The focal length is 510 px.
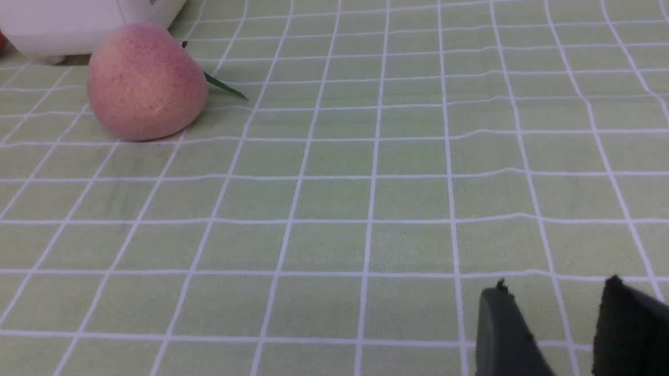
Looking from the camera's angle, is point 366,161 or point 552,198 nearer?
point 552,198

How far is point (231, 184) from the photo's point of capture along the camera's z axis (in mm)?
339

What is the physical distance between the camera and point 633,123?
0.335 m

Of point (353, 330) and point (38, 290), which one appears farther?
point (38, 290)

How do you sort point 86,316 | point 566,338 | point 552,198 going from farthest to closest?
point 552,198 > point 86,316 > point 566,338

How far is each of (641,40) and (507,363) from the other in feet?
1.379

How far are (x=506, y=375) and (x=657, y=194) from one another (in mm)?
262

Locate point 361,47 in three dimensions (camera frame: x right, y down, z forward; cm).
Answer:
(2.4, -12.3, 45.5)

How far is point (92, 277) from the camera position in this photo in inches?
11.59

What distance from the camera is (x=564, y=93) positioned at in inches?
14.51

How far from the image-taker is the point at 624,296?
9.8 centimetres

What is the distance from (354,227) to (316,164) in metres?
0.064

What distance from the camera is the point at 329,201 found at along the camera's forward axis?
1.037 feet

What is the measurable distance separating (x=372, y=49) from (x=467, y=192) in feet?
0.633

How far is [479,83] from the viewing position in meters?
0.392

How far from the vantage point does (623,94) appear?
36.0cm

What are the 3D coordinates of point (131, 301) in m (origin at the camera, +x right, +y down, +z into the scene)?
(-0.108, 0.061, 0.278)

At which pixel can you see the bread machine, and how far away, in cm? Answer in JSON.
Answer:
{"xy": [65, 16], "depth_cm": 43.2}
